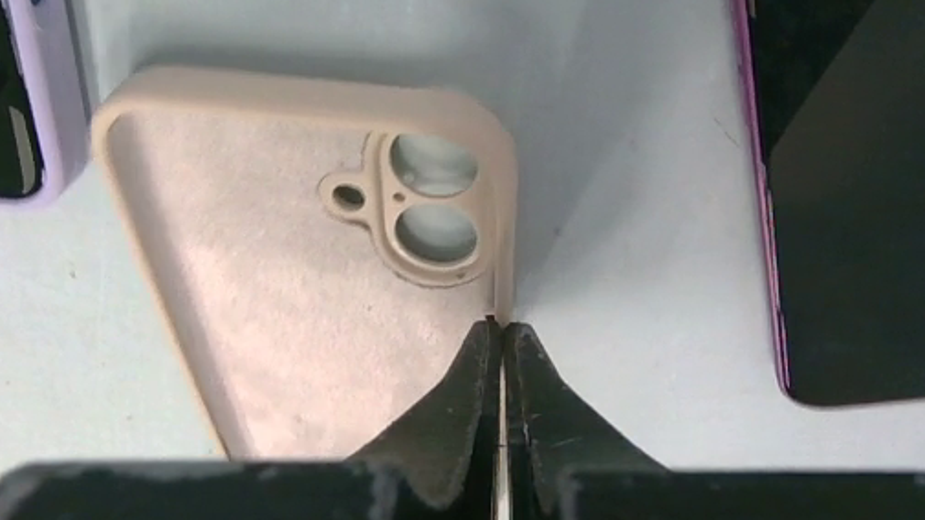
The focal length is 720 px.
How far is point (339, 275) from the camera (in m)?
0.151
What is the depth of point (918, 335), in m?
0.145
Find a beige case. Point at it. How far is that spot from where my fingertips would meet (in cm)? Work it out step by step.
Where the fingertips would meet: at (504, 334), depth ≈ 14.9 cm
Beige case: at (312, 326), depth ≈ 16.3 cm
Ahead = object depth − fingertip depth = 16.3 − 14.9 = 1.4 cm
Right of the fingertips ≈ -4.4 cm
Down from the fingertips ≈ 0.0 cm
Distance = √(ahead² + right² + down²) = √(1.4² + (-4.4)² + 0.0²) = 4.6 cm
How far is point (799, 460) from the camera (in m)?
0.187
